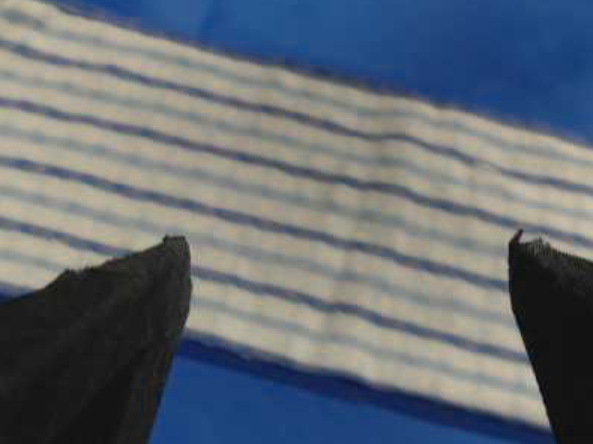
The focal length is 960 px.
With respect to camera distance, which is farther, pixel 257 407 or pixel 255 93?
pixel 255 93

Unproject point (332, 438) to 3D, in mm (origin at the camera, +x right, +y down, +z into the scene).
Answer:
(12, 72, 315)

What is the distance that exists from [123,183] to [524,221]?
0.155m

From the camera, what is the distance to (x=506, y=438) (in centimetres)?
31.7

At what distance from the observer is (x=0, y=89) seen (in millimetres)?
397

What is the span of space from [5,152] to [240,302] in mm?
116

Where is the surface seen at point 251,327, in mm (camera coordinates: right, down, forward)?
(-16, 37, 336)

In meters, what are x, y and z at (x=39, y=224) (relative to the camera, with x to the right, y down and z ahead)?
(-0.096, 0.001, 0.358)

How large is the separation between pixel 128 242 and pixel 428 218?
0.113 metres

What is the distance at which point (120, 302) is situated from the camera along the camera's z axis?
114 mm

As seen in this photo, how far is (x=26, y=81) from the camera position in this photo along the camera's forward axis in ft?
1.314

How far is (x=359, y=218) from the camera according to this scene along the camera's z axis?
36.4 cm

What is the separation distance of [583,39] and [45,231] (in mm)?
252

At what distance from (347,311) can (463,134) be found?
0.324ft

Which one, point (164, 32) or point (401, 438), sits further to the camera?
point (164, 32)

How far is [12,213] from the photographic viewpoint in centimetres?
36.1

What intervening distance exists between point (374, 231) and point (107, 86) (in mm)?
131

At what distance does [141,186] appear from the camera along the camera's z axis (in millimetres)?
371

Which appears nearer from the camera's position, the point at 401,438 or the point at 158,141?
the point at 401,438

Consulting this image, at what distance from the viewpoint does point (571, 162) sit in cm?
38.5

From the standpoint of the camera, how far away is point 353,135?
15.30 inches
